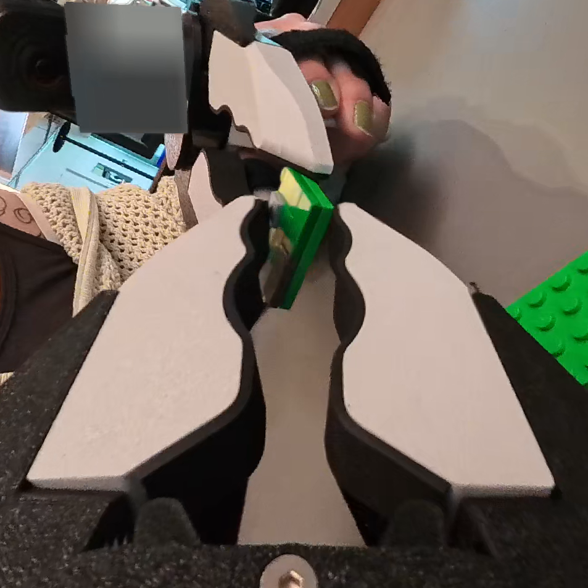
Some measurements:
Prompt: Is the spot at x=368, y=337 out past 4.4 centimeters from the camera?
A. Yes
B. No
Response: A. Yes

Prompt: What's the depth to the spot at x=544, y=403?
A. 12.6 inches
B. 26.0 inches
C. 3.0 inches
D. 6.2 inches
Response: C. 3.0 inches

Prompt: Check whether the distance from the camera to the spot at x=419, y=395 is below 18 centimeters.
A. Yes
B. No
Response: A. Yes

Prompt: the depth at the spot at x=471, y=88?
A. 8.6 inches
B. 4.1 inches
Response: A. 8.6 inches

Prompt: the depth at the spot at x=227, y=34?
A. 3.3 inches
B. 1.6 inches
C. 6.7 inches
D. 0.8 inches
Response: C. 6.7 inches

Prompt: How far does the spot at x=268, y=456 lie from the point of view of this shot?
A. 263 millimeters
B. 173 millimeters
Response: A. 263 millimeters

